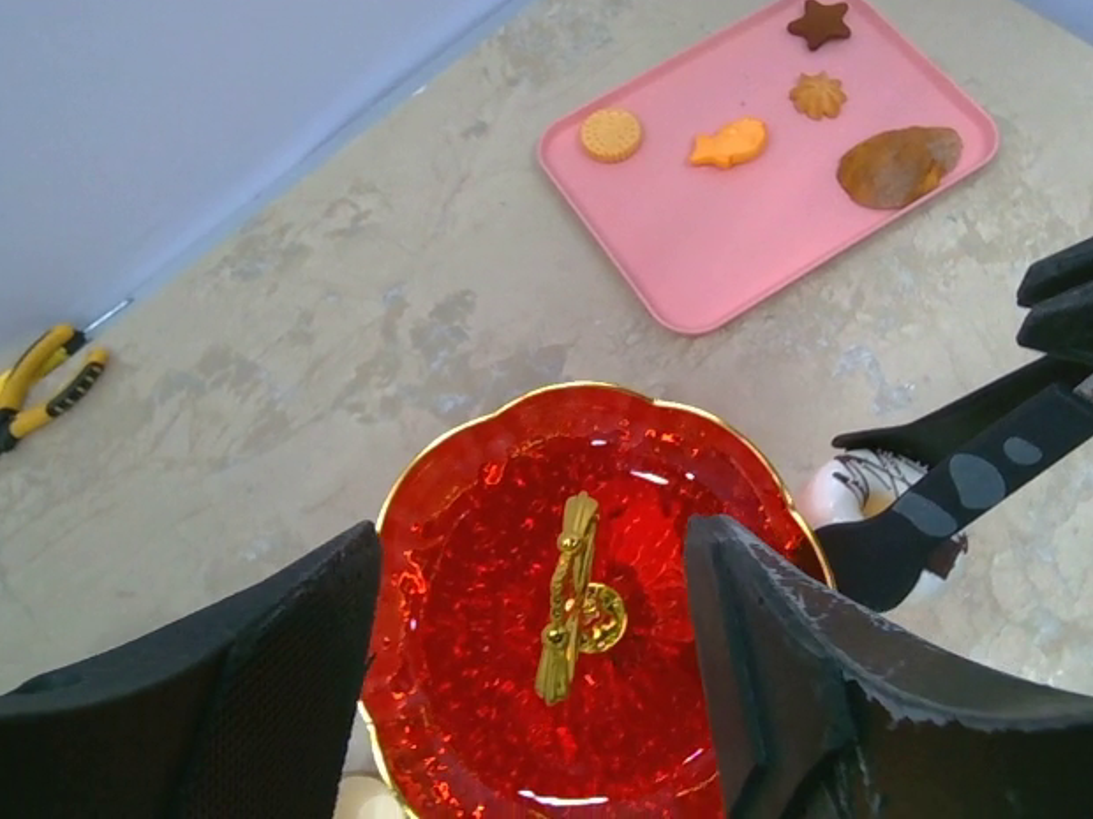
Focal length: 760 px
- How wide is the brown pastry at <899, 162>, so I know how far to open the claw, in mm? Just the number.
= 55
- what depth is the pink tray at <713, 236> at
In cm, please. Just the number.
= 56.7
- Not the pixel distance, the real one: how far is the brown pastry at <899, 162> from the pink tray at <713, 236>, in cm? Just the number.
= 14.5
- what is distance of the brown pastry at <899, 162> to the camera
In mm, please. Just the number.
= 552
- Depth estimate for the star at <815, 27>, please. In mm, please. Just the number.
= 620
